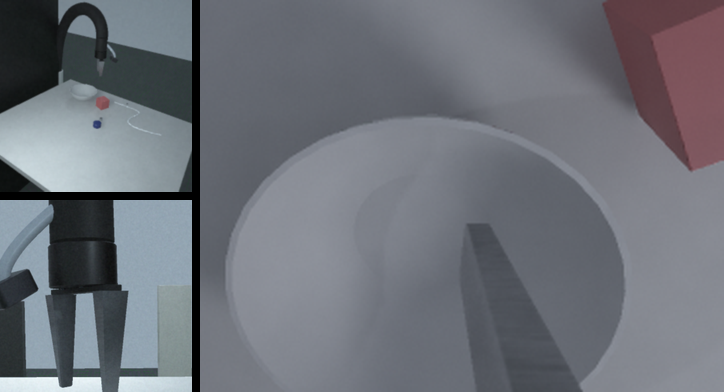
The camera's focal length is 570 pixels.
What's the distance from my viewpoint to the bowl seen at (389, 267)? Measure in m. 0.304 m
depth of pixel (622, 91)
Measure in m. 0.268 m
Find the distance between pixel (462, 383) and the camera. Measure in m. 0.307 m
